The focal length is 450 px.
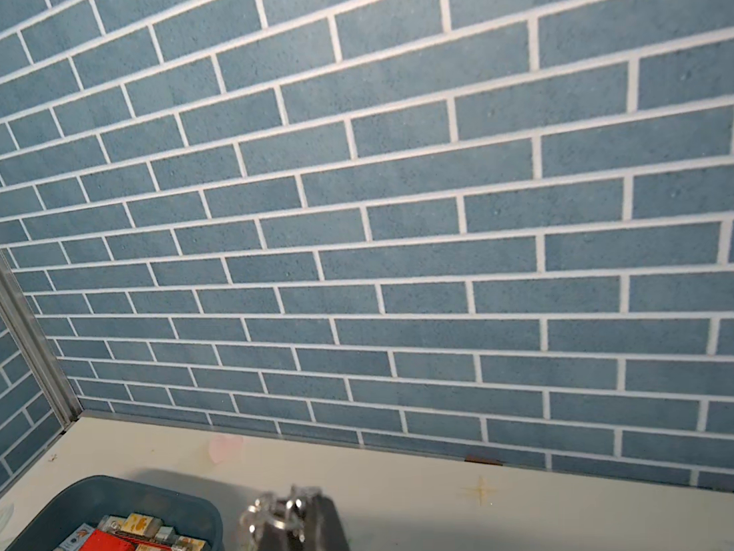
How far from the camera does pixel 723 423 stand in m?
0.47

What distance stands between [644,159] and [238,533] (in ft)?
1.69

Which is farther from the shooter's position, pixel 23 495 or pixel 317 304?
pixel 23 495

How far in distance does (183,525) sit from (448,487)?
29.7 cm

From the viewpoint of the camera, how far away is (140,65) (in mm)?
437

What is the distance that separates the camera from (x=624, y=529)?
0.47 m

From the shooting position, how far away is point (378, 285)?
1.622ft

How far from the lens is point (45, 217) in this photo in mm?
575

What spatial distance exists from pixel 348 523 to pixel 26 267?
0.60m

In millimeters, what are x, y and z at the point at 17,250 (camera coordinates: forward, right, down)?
(622, -550, -36)

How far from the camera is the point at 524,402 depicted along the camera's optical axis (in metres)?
0.52

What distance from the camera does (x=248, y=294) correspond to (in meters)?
0.55

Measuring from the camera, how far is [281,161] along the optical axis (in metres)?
0.45

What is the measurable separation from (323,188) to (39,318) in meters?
0.58

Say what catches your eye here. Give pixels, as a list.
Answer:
- chain (271, 513)

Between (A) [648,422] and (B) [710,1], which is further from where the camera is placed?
(A) [648,422]

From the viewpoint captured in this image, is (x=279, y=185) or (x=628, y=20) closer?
(x=628, y=20)

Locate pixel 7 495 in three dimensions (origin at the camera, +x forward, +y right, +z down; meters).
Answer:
(0.587, -0.527, 0.303)
